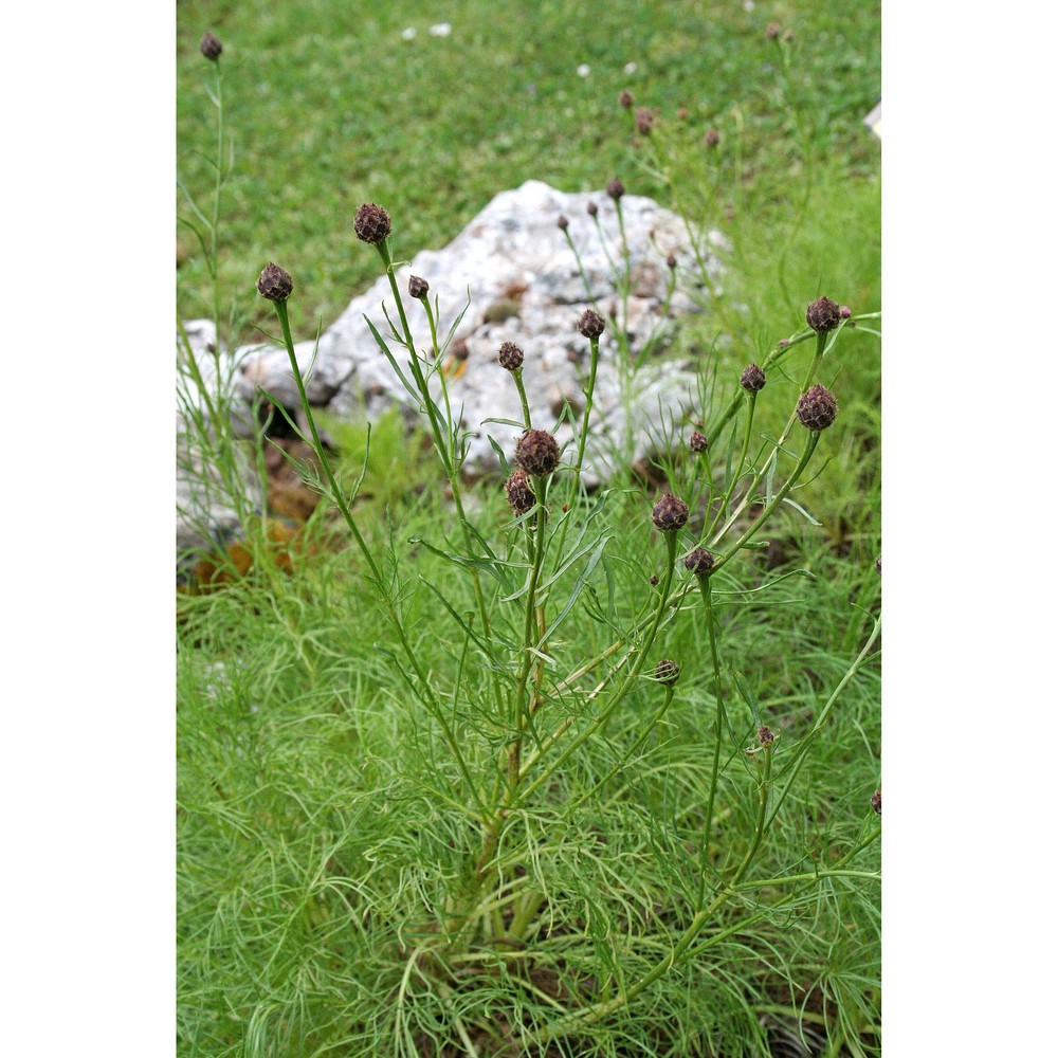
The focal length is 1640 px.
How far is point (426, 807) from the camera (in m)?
0.80
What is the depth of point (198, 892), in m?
0.86
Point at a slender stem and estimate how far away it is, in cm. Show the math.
Location: (369, 560)
Endpoints: (276, 302), (484, 814)
Size in pixels = sqrt((484 - 276)**2 + (814 - 302)**2) = 553 px
Actual size ~ 21.6 cm
Distance from the camera = focal length * actual size / size in pixels = 1640 * 21.6 / 553 = 64.1 cm
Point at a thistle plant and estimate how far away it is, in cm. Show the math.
Location: (587, 695)
Endpoints: (581, 1044), (613, 187)
Size in pixels = sqrt((613 - 581)**2 + (1044 - 187)**2) = 858 px
Actual size ~ 39.8 cm
Distance from the camera = focal length * actual size / size in pixels = 1640 * 39.8 / 858 = 76.1 cm
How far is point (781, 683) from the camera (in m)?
1.00
